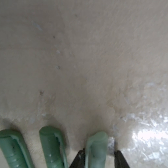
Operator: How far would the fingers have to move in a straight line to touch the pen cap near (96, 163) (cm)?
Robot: approximately 1.0 cm
